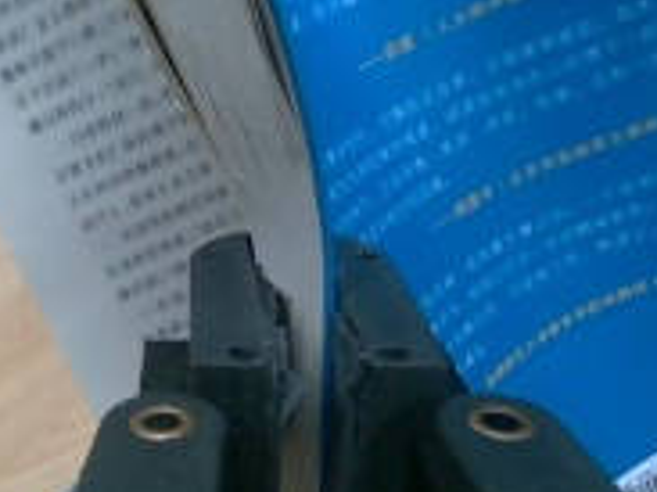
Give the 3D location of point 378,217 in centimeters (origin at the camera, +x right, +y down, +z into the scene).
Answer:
(0.8, -0.5, 14.0)

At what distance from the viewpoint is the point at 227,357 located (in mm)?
79

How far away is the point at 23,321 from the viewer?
14.49 inches

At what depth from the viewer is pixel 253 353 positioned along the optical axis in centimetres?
8.1

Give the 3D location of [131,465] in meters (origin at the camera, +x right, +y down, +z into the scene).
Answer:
(-0.017, 0.018, 0.064)

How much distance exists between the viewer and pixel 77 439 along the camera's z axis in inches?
13.02

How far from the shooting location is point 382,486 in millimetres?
79

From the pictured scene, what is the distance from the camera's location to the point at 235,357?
81 millimetres

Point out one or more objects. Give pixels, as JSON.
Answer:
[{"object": "blue cover", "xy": [554, 184]}]

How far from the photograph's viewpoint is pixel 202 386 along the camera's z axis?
0.078m

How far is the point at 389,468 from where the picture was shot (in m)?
0.079
